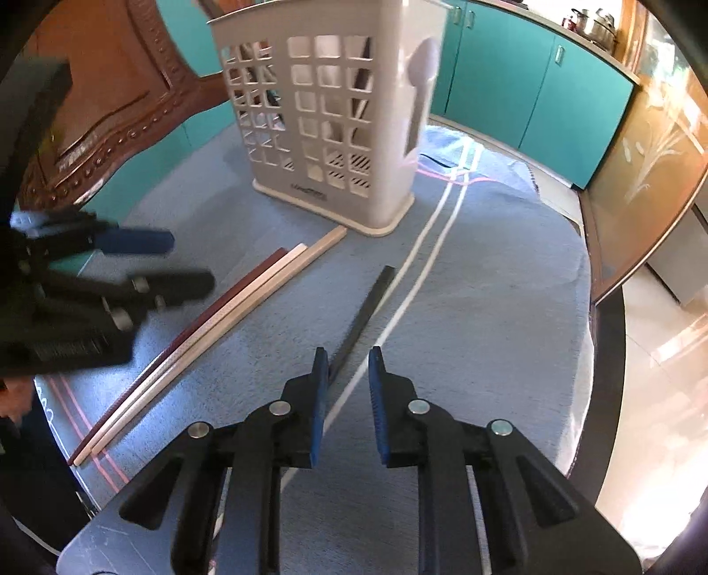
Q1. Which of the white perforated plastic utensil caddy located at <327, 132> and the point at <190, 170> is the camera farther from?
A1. the point at <190, 170>

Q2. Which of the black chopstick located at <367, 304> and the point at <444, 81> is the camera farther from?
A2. the point at <444, 81>

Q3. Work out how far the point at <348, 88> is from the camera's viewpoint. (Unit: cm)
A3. 11.1 centimetres

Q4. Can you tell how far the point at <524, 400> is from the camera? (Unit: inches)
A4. 4.8 inches

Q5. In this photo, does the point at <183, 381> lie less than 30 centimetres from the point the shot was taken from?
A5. yes

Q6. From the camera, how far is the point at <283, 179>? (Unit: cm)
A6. 19.5 centimetres

